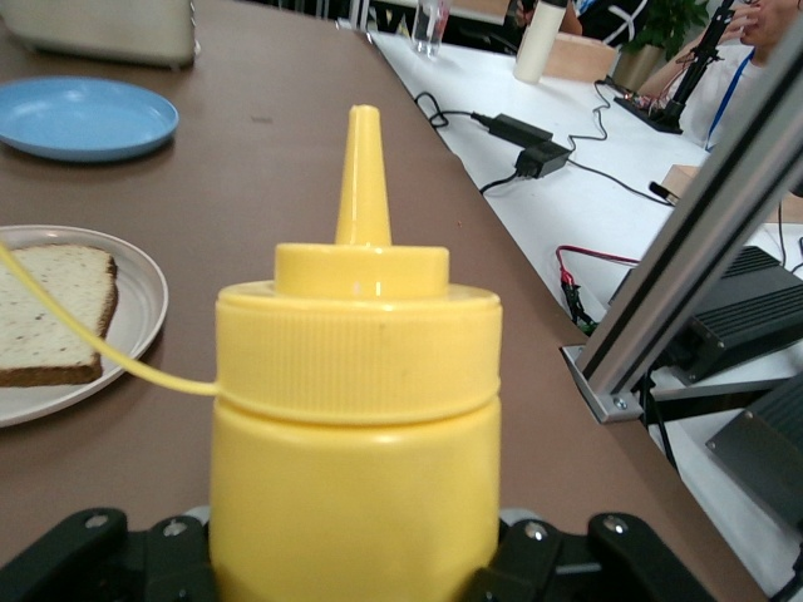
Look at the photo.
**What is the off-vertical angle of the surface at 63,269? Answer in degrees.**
87°.

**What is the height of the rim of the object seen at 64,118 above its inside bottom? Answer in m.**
0.02 m.

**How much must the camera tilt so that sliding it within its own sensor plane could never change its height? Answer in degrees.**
51°.

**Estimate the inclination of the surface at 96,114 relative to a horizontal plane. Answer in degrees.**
5°.

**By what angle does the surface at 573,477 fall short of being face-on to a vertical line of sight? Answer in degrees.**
0°.

